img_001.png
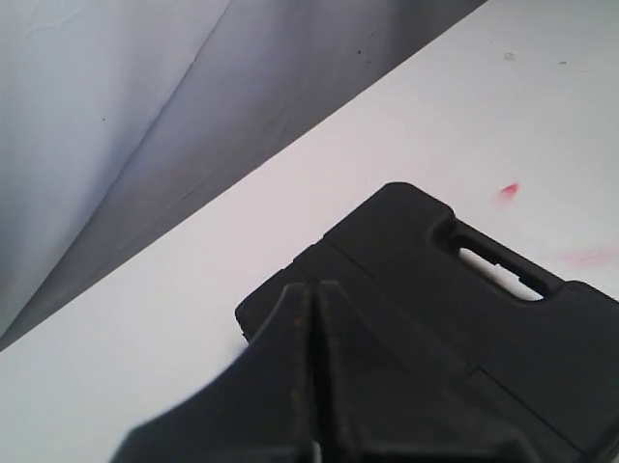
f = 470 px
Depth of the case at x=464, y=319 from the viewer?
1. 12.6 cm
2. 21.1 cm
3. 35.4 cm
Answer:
3.
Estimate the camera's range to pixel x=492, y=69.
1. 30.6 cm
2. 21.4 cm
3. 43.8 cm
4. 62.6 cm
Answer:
4.
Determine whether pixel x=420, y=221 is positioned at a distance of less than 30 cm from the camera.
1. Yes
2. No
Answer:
2.
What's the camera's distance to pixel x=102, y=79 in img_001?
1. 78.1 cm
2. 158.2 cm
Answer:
1.
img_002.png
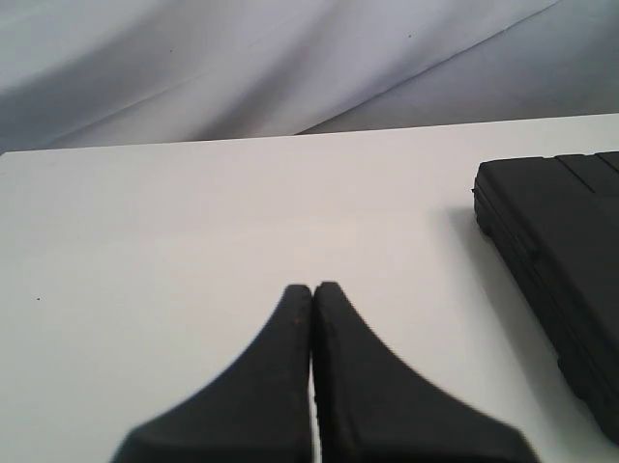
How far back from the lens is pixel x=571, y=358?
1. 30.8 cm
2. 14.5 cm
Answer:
1.
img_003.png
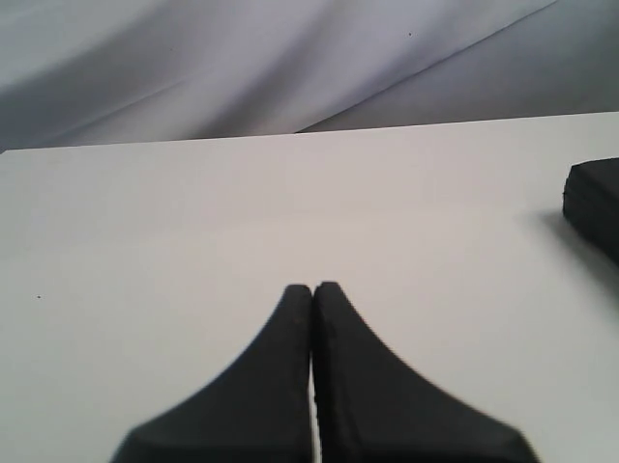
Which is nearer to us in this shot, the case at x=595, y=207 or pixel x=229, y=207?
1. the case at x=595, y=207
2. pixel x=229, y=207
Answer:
1.
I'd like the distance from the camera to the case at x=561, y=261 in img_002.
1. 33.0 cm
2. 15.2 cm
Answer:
1.
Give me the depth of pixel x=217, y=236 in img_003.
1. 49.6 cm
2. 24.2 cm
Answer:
1.
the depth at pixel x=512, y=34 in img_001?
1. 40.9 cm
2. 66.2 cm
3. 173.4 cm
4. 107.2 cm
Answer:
2.
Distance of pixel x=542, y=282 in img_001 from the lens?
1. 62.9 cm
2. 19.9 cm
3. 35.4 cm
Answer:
3.
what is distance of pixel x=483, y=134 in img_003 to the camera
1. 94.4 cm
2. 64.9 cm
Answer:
2.
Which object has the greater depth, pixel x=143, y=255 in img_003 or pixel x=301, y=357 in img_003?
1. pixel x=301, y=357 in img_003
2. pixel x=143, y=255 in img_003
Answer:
2.
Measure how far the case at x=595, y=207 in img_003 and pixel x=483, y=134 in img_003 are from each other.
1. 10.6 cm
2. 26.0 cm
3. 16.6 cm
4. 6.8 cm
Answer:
2.
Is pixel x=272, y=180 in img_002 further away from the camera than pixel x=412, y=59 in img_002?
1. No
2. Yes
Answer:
1.
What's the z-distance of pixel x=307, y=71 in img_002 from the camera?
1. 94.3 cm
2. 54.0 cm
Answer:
1.
